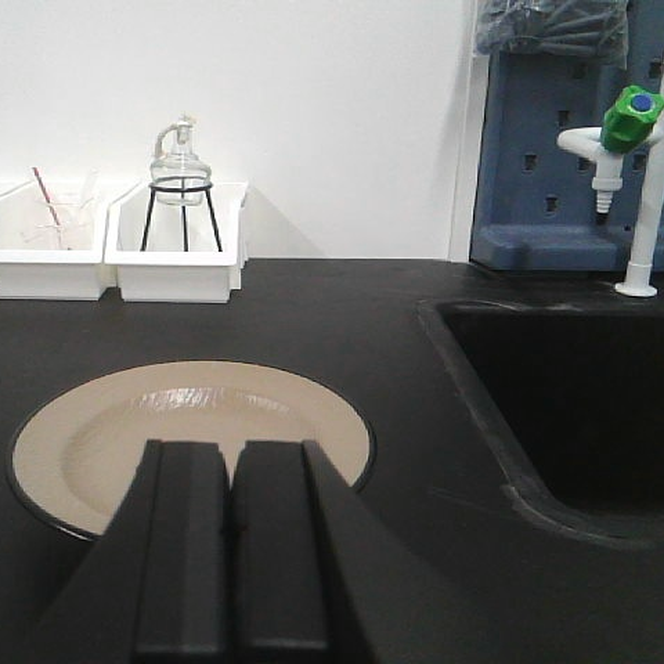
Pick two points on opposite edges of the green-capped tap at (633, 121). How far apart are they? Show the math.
True size: about 3.8 cm
Endpoints: (610, 108), (649, 131)
Size in the image = sqrt((649 - 610)^2 + (131 - 108)^2) = 45 px
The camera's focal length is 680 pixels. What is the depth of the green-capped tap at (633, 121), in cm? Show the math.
Depth = focal length * true size / size in the image = 680 * 3.8 / 45 = 57.4 cm
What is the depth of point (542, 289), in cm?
83.2
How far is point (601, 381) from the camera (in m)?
0.775
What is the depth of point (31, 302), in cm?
81.8
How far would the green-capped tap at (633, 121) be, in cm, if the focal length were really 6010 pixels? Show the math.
Depth = focal length * true size / size in the image = 6010 * 3.8 / 45 = 507.5 cm
